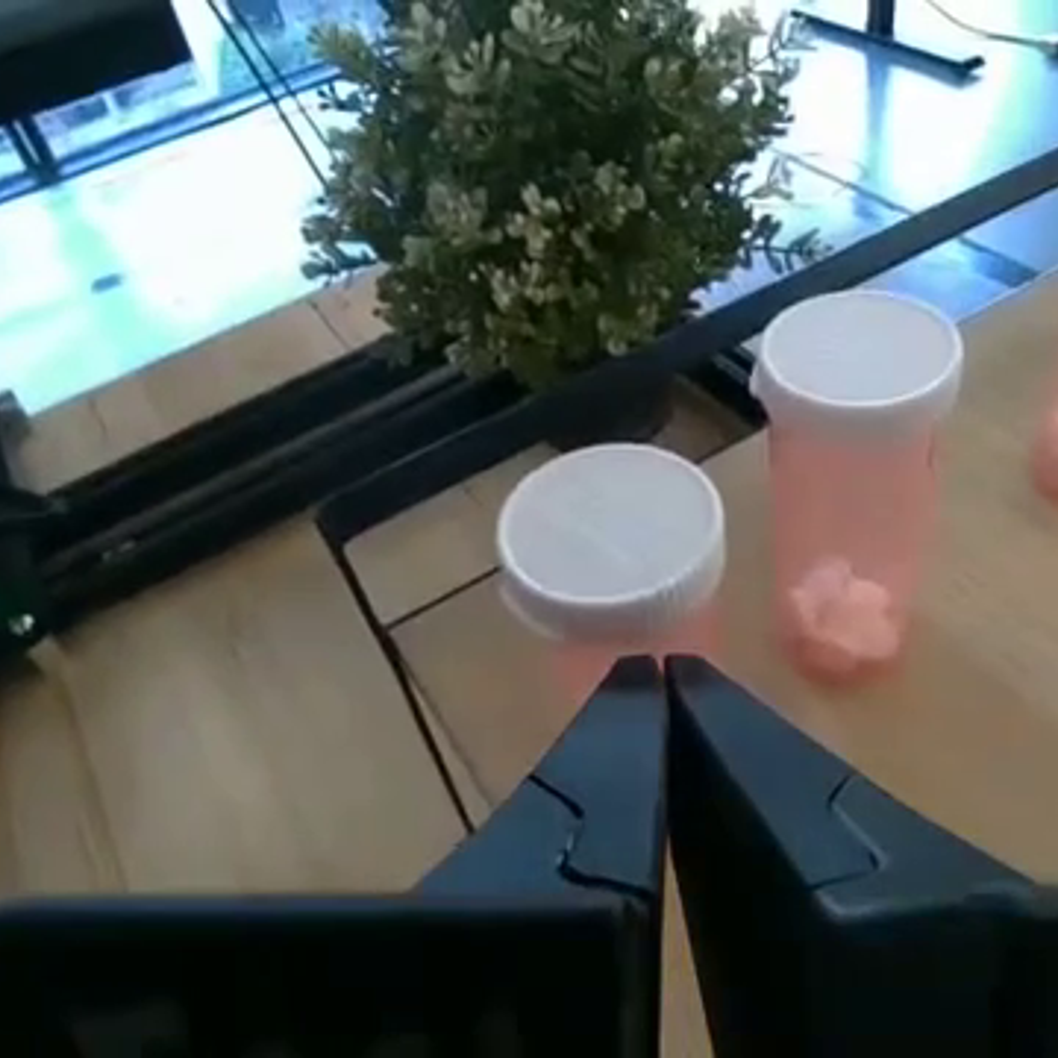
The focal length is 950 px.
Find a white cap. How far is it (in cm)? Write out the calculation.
Pixel: (612, 539)
Edges: (498, 542), (724, 542)
Apparent size = 724 − 498 = 226 px
Physical size ≈ 2.6 cm
Distance from the camera = focal length × physical size / apparent size = 950 × 2.6 / 226 = 10.9 cm
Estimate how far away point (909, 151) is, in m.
2.30
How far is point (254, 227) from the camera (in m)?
2.60
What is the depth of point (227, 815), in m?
0.33
